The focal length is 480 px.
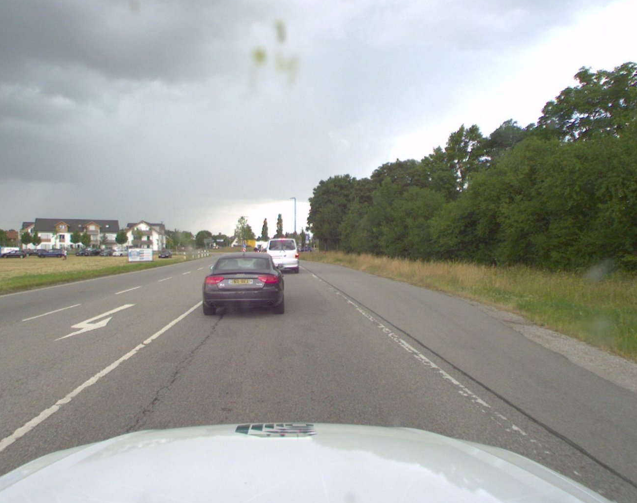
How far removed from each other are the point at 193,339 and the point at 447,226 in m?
24.4

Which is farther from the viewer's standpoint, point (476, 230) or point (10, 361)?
point (476, 230)

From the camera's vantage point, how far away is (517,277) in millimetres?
19503

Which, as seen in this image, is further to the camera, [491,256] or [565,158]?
[491,256]

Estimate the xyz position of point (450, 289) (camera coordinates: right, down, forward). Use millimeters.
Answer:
(4652, 1376, 18017)

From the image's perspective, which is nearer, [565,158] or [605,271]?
[605,271]

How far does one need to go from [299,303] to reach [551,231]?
1598 centimetres

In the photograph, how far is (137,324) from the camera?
369 inches

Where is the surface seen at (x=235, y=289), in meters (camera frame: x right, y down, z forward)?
(-1.76, 0.79, 9.74)

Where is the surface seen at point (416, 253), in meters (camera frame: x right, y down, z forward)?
(6.72, 0.11, 35.14)

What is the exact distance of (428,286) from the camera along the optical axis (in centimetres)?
1999

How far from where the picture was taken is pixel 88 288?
59.5 ft

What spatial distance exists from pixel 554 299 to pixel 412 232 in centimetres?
2213

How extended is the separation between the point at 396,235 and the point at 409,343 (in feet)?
110

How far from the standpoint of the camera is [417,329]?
8853 mm

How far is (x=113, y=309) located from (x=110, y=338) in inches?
174

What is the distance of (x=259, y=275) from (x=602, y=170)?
1453 centimetres

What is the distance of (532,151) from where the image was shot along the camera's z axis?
25.1 m

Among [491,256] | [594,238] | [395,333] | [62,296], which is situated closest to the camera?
[395,333]

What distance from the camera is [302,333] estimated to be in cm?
837

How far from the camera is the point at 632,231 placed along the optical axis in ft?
58.6

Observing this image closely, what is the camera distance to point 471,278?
733 inches

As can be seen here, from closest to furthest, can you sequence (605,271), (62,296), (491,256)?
(62,296)
(605,271)
(491,256)
